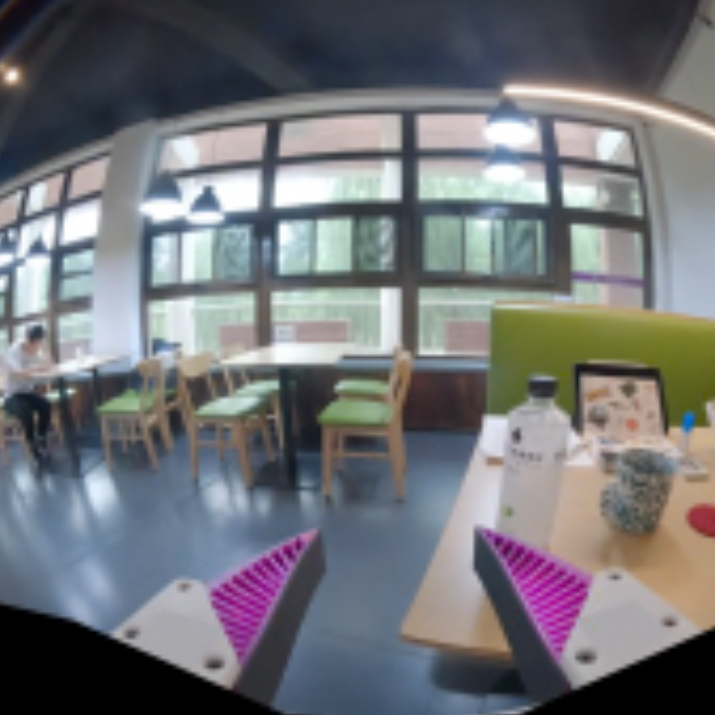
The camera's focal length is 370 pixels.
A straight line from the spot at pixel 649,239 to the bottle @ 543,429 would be 3.60 meters long.
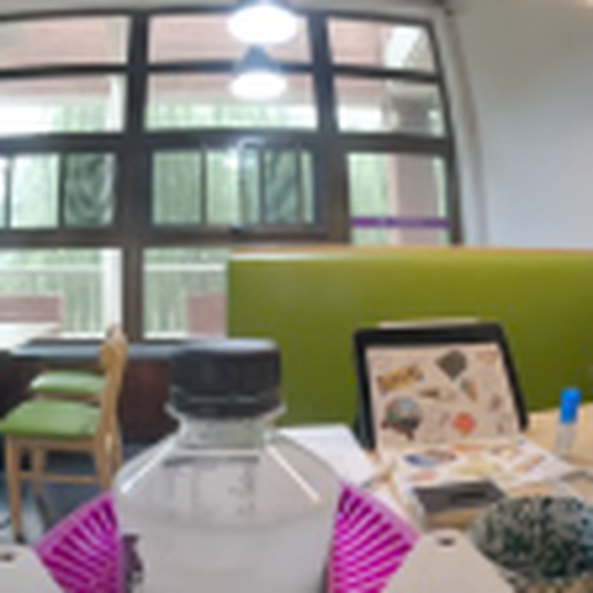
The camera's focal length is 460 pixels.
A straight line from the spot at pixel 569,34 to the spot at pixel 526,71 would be 0.49 meters long.
